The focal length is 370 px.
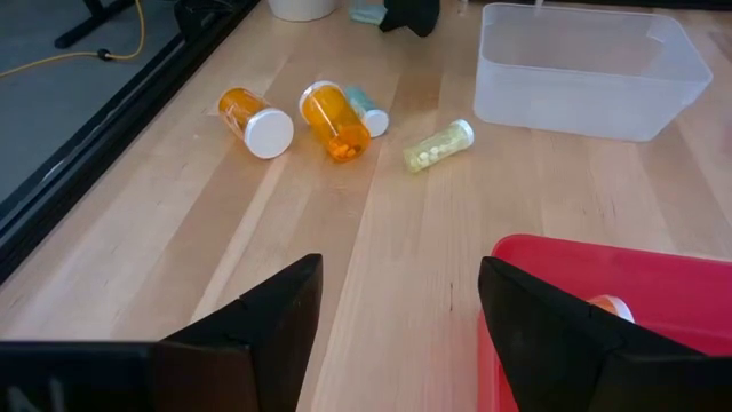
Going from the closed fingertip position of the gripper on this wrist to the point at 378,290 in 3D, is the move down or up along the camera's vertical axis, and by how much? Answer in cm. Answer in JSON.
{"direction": "down", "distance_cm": 3.7}

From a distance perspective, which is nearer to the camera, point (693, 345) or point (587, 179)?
point (693, 345)

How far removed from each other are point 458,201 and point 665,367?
0.27 meters

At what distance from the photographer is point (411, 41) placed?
0.48 metres

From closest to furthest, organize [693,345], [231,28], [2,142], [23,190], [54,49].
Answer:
[693,345], [23,190], [231,28], [2,142], [54,49]

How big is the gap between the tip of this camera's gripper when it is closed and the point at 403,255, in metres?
0.17

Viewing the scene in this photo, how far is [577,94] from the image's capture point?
1.063 feet

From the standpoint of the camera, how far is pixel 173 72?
1.345 feet

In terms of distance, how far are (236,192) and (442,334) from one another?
0.661ft

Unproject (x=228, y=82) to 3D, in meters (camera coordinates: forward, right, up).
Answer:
(0.420, -0.161, 0.145)

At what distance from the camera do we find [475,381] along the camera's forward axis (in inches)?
8.70

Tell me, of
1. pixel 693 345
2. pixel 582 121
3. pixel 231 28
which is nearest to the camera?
pixel 693 345

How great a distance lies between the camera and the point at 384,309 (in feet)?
0.82

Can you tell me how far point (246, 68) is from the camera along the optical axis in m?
0.44

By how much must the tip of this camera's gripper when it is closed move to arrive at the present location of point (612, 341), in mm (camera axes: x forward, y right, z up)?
(-50, 29, -2)

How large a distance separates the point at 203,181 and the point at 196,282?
101mm

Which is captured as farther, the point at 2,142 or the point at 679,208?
the point at 2,142

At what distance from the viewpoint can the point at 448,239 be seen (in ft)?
0.93

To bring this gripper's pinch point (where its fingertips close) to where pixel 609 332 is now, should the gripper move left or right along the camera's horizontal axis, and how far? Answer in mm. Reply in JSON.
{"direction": "right", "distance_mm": 31}

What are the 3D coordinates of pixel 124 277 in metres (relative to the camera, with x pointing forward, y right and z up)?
(0.264, -0.177, -0.049)

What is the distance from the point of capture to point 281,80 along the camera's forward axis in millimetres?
423

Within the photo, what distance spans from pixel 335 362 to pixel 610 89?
0.31m

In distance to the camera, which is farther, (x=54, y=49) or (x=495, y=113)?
(x=54, y=49)

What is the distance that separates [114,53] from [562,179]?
242.8 centimetres

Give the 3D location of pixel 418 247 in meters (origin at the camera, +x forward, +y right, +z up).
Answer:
(0.280, 0.037, -0.029)

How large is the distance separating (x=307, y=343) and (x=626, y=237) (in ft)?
0.96

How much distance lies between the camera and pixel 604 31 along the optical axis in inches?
15.61
